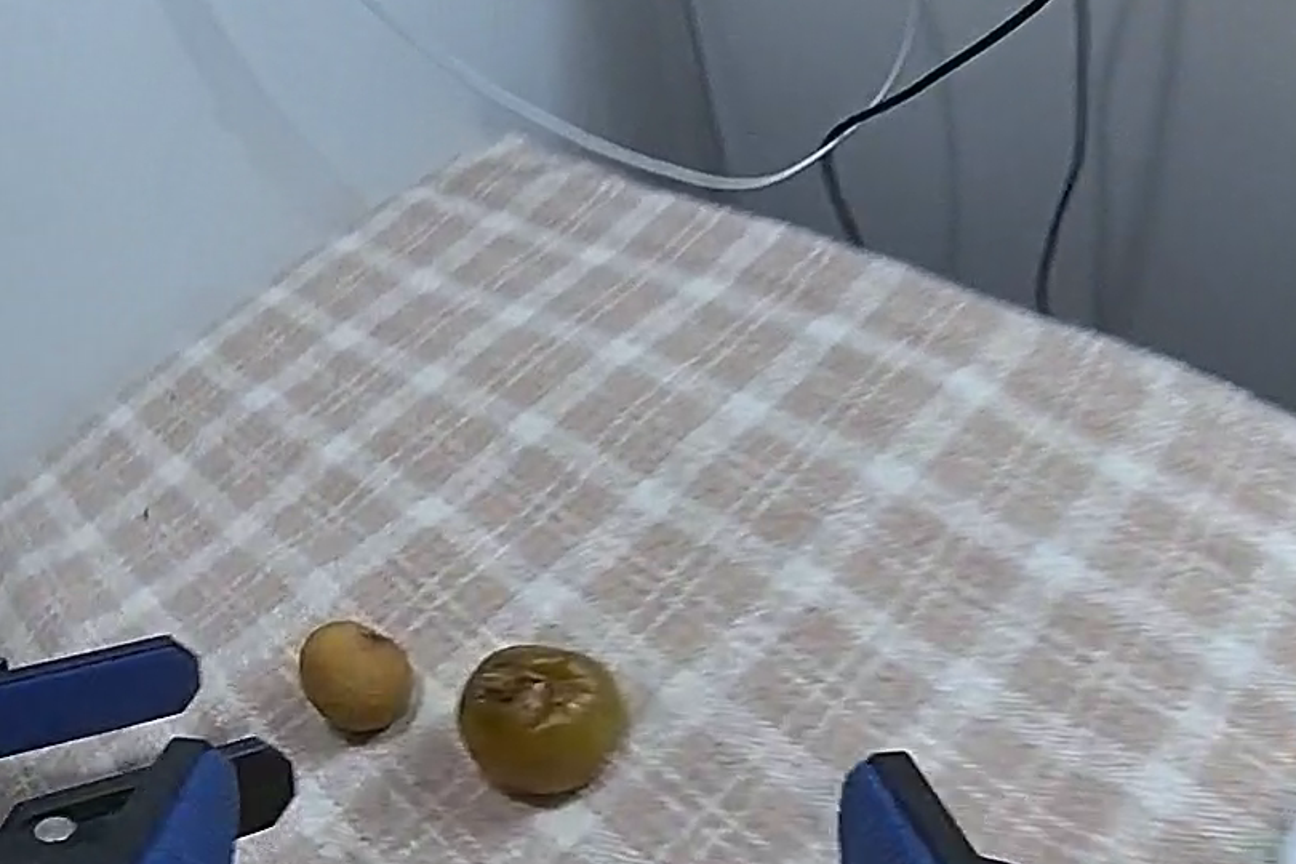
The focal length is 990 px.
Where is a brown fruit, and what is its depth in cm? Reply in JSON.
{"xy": [543, 717], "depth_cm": 19.5}
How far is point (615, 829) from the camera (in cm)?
19.8
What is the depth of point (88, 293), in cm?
35.1
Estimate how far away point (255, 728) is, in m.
0.238
